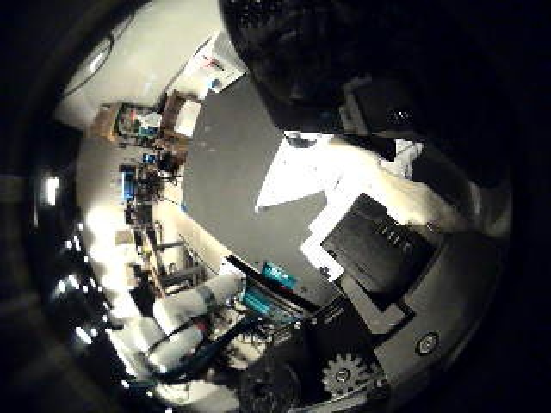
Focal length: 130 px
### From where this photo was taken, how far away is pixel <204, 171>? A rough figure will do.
Approximately 46 cm.

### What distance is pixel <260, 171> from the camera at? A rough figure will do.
That's 32 cm.

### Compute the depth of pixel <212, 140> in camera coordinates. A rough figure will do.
About 44 cm from the camera.

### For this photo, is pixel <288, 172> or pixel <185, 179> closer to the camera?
Going with pixel <288, 172>.

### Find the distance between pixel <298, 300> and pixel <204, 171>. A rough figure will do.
Looks like 58 cm.

